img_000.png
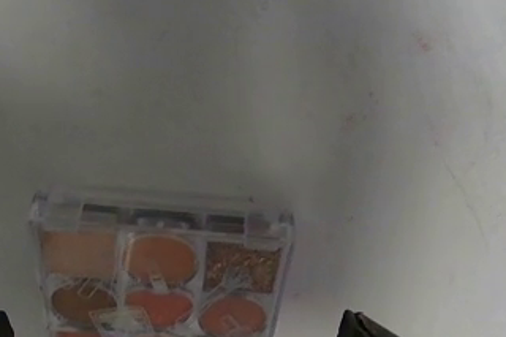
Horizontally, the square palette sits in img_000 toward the left.
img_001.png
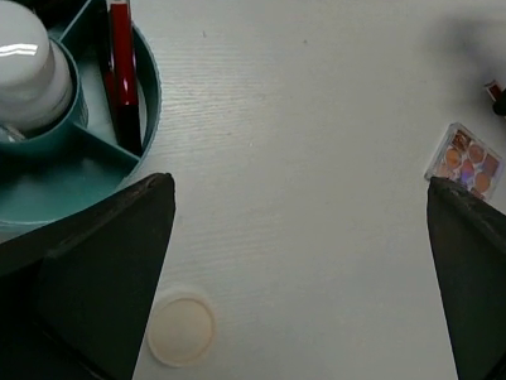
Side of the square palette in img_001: right.
